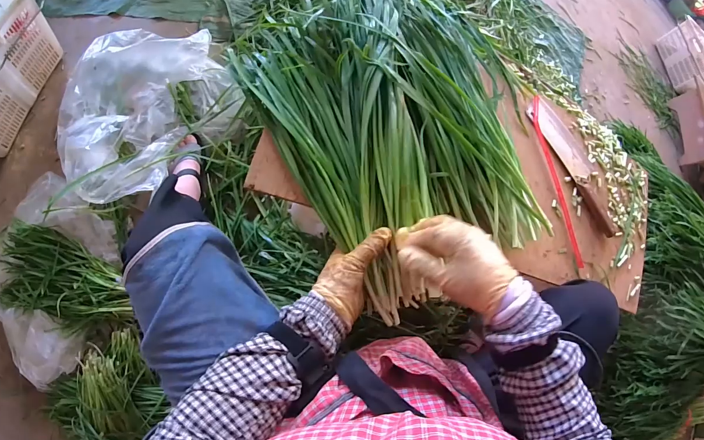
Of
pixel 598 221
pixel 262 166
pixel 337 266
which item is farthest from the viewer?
pixel 598 221

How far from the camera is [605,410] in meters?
0.686

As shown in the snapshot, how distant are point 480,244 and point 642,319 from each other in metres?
0.797

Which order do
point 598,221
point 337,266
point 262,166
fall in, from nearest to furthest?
point 337,266
point 262,166
point 598,221

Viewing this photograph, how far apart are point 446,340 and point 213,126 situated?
2.448 feet

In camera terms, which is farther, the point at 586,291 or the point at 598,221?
the point at 598,221

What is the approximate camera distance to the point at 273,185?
446 millimetres

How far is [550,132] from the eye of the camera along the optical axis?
1.841ft

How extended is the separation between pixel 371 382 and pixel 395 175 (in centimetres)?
22.9

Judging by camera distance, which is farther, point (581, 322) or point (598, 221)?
point (598, 221)

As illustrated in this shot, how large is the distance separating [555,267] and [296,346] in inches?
17.06

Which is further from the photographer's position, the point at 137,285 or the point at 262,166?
the point at 262,166

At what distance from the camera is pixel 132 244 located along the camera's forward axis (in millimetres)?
344

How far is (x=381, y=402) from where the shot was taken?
0.298m

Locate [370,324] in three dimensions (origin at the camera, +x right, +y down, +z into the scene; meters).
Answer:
(0.033, 0.185, 0.618)

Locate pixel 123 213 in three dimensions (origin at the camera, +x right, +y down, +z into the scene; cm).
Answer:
(-55.7, -3.4, 74.5)

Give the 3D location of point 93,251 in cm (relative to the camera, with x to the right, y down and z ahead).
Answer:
(-63.6, 5.3, 70.7)

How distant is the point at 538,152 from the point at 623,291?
336 millimetres

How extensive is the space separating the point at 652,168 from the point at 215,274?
4.095ft

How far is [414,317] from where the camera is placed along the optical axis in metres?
0.694

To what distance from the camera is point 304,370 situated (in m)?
0.355

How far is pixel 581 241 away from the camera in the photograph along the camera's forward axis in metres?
0.542

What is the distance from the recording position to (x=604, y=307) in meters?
0.440
